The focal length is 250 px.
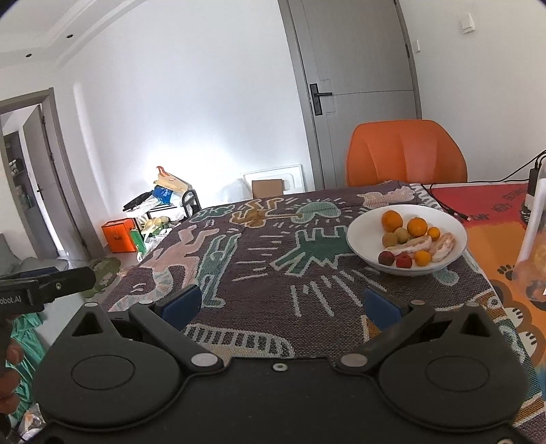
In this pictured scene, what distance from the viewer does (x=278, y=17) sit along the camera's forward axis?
1.388m

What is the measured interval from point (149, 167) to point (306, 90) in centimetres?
152.0

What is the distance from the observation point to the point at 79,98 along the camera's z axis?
181.9 centimetres

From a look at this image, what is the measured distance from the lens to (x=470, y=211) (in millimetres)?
465

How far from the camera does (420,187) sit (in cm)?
61.1

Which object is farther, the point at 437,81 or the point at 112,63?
the point at 112,63

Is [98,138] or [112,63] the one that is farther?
[98,138]

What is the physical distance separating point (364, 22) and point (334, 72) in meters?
0.491

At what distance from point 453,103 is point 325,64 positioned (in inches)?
36.05

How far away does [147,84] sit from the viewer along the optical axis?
1.728m

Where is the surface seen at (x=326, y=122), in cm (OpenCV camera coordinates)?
(33.1, -74.5, 171.8)

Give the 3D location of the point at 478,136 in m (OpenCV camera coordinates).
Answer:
(0.952, -0.429, 0.887)

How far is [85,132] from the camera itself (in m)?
1.995

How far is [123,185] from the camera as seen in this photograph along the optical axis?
2.219 meters

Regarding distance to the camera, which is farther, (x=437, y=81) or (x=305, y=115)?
(x=305, y=115)

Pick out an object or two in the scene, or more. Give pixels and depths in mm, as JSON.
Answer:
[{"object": "white plate", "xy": [355, 239], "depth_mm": 410}]

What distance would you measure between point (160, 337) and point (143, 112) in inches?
93.52

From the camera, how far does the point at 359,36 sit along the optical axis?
1.376 m
